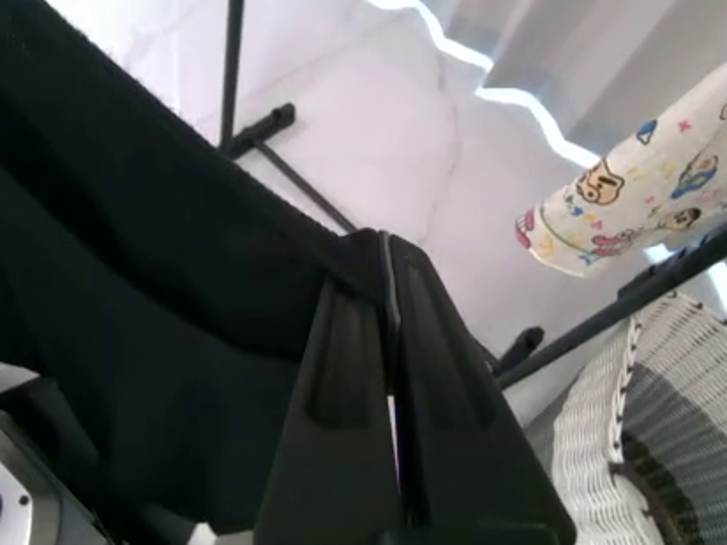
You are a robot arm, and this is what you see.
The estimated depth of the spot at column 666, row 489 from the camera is 95 centimeters.
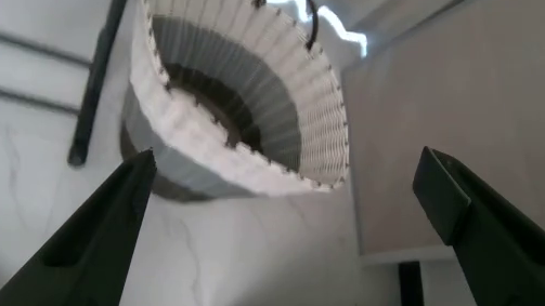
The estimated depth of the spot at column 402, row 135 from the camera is 126 centimeters.
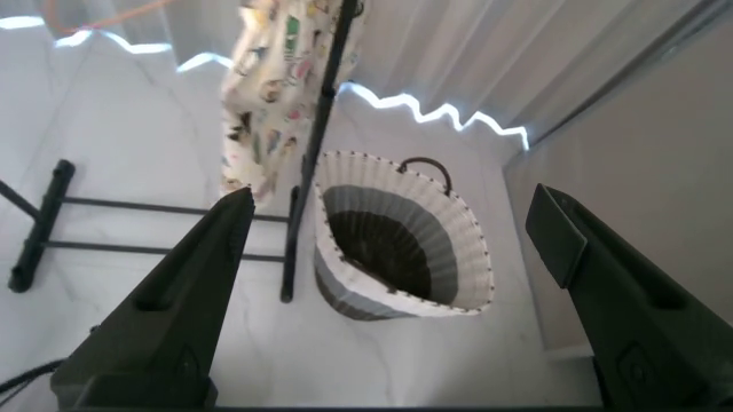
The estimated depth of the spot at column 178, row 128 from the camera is 130 centimeters.
